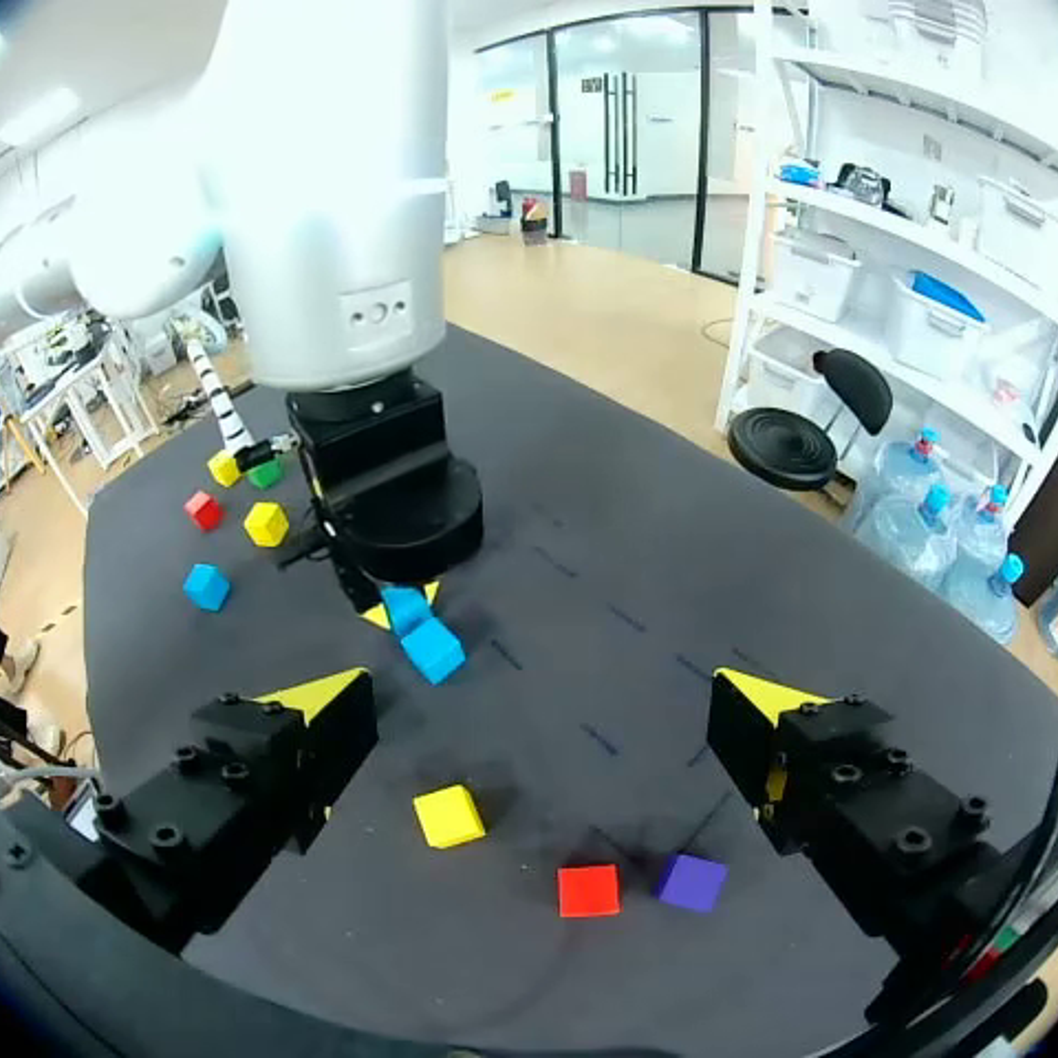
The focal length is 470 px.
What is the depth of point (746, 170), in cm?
226.6
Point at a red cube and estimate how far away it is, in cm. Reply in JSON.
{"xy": [585, 887], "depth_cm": 18.6}
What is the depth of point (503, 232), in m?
3.73
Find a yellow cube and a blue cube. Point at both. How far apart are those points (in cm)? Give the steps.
Yellow cube: at (448, 816), depth ≈ 21.4 cm
Blue cube: at (428, 644), depth ≈ 29.5 cm
Gap across the image ≈ 8.5 cm
Depth gap = 29.5 - 21.4 = 8.1 cm
Straight-line distance = √(gap across the image² + depth gap²) = √(8.5² + 8.1²) = 11.7 cm
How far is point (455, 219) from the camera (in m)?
3.68
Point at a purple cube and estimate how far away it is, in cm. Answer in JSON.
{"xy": [693, 880], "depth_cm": 18.3}
